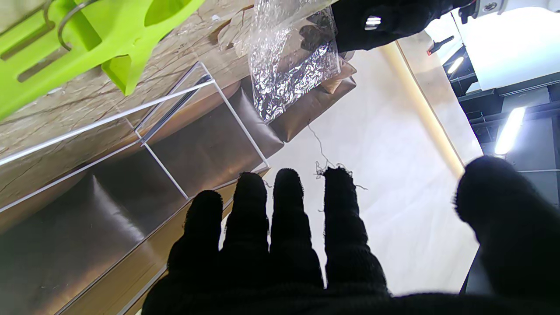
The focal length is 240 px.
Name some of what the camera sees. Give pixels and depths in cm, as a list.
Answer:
- clip [79,40]: 11.5 cm

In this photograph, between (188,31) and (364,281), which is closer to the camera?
(364,281)

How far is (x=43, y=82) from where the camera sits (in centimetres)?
12.1

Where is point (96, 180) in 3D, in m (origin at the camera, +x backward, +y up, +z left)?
(-0.480, -0.048, 0.372)

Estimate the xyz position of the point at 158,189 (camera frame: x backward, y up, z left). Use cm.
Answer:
(-51.7, -7.1, 26.3)

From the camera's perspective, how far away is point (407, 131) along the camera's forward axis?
947 millimetres

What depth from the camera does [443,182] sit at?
3.065 feet

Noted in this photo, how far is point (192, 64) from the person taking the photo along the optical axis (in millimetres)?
313

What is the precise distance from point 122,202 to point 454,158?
1175 mm

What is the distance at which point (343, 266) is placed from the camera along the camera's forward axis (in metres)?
0.087

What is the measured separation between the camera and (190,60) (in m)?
0.297

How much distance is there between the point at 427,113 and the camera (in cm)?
101.8

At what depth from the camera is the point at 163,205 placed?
0.514m

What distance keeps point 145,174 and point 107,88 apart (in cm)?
31.8

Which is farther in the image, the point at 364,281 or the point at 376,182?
the point at 376,182

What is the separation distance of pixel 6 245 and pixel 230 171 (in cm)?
41.4

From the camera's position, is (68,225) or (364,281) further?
(68,225)

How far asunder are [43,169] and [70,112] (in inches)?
7.87
